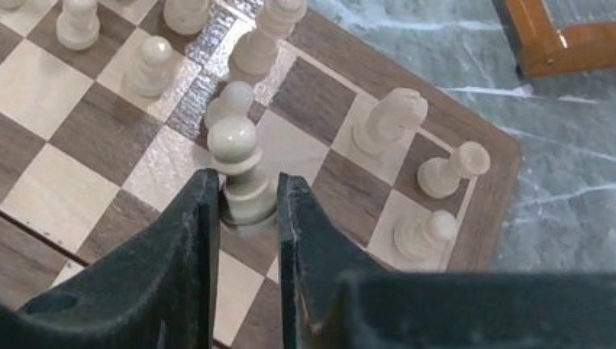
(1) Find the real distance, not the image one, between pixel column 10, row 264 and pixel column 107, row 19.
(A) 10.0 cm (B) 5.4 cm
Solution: (A) 10.0 cm
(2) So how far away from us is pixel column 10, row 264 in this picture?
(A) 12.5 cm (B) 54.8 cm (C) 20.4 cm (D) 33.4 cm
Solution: (C) 20.4 cm
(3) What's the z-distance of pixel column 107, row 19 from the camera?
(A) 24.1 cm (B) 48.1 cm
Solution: (A) 24.1 cm
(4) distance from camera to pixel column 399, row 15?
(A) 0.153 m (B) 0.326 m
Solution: (B) 0.326 m
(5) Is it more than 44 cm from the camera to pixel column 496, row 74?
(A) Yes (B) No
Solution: (B) No
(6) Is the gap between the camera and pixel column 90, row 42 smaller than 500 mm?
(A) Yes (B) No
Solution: (A) Yes
